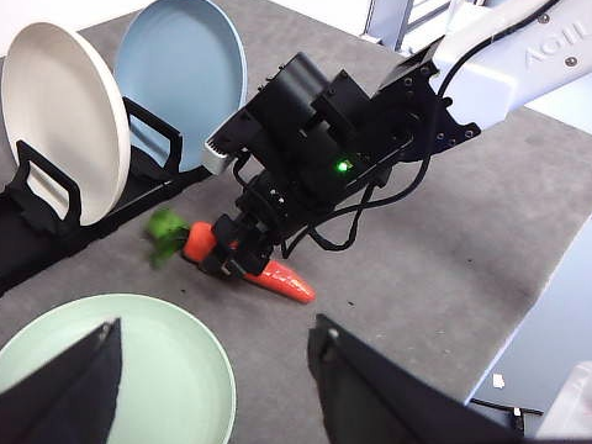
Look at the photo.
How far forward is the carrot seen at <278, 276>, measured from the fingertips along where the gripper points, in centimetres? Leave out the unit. 37.5
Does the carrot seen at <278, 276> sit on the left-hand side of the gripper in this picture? No.
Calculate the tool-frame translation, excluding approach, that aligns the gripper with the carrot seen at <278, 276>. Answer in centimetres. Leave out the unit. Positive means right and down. [5.9, 16.8]
